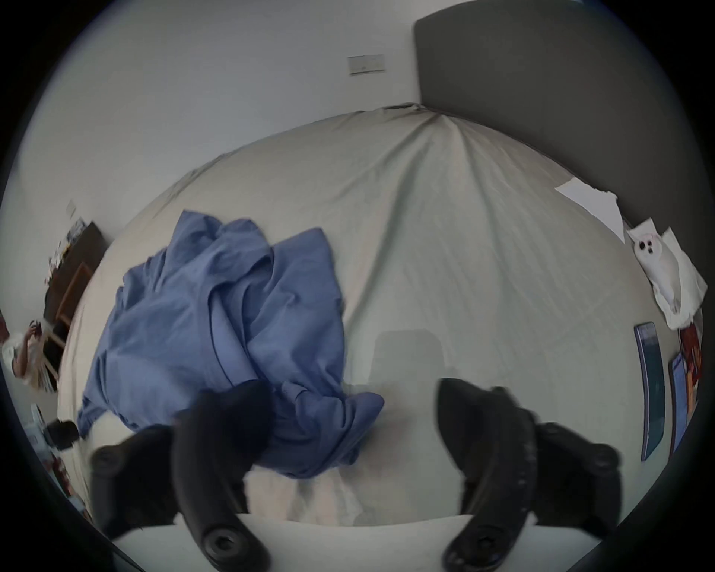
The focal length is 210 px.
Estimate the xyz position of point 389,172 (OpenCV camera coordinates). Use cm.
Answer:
(4.5, -16.0, 26.6)

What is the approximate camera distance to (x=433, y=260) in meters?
0.172

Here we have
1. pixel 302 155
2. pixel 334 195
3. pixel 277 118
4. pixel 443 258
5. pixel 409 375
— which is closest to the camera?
pixel 409 375

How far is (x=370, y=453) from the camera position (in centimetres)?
10.5

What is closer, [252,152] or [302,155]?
[302,155]

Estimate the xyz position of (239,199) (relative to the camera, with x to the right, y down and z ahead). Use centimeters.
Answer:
(-20.3, -15.0, 30.8)

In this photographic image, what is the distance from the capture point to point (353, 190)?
0.250 meters

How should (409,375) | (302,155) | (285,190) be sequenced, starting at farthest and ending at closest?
1. (302,155)
2. (285,190)
3. (409,375)

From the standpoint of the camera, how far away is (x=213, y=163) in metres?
0.570

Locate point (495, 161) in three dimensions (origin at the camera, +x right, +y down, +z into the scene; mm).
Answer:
(231, -211, 266)

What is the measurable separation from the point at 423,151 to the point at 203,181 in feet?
1.926

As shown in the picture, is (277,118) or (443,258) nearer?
(443,258)

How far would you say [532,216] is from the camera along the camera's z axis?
0.186m

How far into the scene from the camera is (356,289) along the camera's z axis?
16.8 cm

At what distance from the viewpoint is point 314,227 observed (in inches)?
8.65

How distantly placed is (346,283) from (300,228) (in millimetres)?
96

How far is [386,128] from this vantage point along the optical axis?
40.3 centimetres

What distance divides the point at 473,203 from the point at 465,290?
122mm

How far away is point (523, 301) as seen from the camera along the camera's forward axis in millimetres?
137

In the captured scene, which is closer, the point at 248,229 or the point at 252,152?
the point at 248,229

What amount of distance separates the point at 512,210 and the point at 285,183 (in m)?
0.328

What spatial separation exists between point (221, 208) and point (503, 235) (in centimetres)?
41.7

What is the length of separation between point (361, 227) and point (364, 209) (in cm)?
3.1
